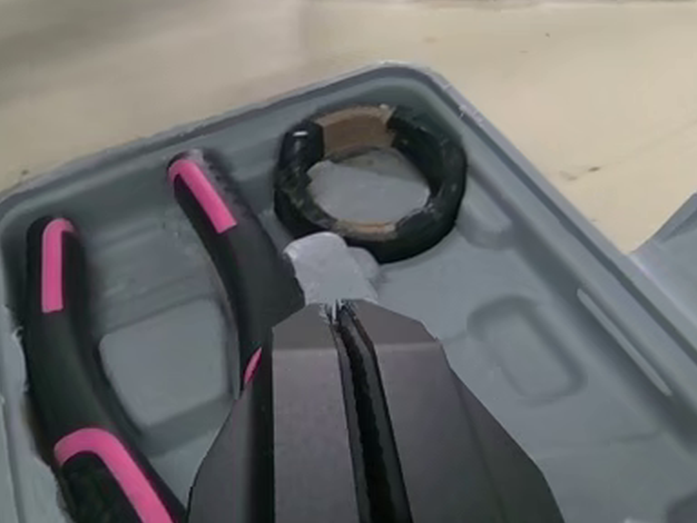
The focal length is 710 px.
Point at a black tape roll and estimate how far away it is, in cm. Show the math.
Pixel: (347, 131)
Opposite edges: (280, 149), (460, 204)
Apparent size = √((460 - 280)² + (204 - 149)²) = 188 px
Real size ≈ 4.3 cm
Depth = focal length · real size / apparent size = 710 · 4.3 / 188 = 16.2 cm
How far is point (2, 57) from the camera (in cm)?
23.0
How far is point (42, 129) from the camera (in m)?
0.201
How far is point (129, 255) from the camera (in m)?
0.159
